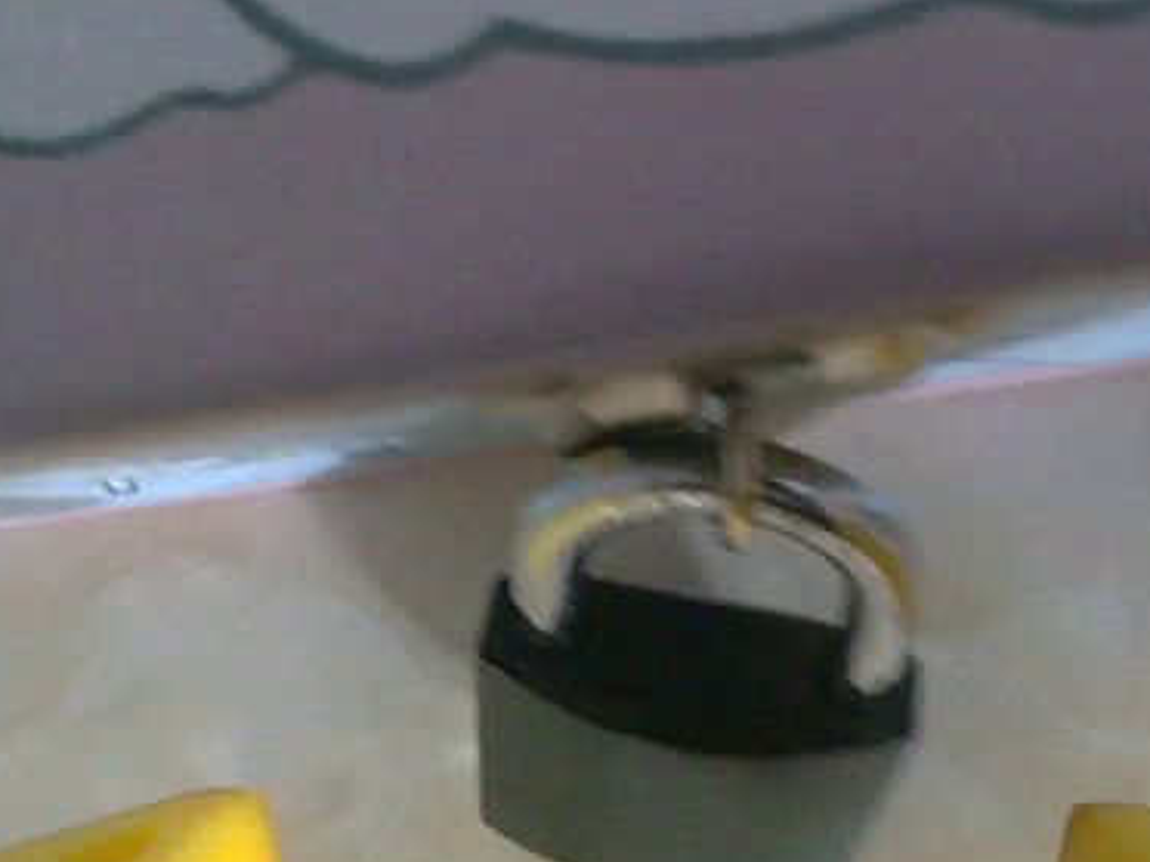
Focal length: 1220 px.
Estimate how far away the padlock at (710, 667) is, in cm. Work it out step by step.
Real span: about 3.1 cm
Endpoints: (485, 622), (916, 708)
Apparent span = sqrt((916 - 485)^2 + (708 - 622)^2) = 439 px
Distance = focal length * real span / apparent span = 1220 * 3.1 / 439 = 8.6 cm
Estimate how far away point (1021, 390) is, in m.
0.112
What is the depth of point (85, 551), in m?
0.117
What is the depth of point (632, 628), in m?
0.087
